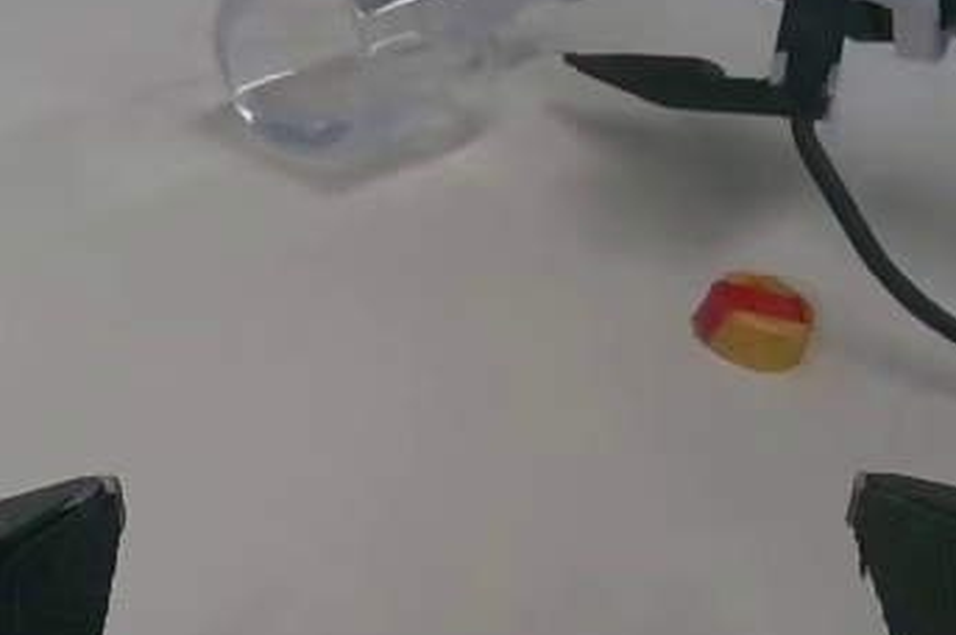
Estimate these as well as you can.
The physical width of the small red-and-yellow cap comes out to 29 mm.
